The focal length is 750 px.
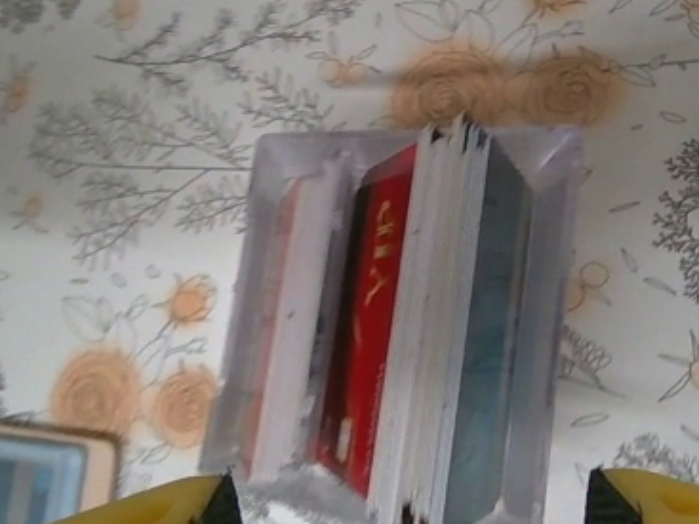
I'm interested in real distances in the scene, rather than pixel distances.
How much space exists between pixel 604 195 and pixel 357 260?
83 millimetres

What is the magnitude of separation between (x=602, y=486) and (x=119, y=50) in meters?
0.288

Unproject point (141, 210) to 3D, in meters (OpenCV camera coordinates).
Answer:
(-0.081, -0.020, 0.298)

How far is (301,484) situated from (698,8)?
19.0cm

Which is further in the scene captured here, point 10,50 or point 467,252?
point 10,50

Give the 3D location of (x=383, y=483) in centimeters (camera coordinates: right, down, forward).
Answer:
(0.7, 4.6, 15.6)

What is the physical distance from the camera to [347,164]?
210 millimetres

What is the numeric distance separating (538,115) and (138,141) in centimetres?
16.0

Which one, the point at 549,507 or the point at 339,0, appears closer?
the point at 549,507

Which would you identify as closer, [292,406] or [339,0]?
[292,406]

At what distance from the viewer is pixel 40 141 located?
0.325 m

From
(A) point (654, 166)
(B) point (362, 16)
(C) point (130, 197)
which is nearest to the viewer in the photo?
(A) point (654, 166)

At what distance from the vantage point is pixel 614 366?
22.1 cm

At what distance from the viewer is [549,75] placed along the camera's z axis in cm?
24.3

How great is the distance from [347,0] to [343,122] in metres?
0.049

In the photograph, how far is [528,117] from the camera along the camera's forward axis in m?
0.244

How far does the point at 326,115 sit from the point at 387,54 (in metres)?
0.031

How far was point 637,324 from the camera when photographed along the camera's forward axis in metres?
0.220

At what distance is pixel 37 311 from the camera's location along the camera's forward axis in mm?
309

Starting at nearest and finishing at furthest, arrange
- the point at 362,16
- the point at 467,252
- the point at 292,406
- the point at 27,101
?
the point at 467,252 → the point at 292,406 → the point at 362,16 → the point at 27,101

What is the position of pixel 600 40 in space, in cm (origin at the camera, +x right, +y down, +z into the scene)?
(8.4, -7.3, 23.8)

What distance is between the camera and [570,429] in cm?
22.3

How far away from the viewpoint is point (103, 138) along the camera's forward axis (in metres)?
0.312
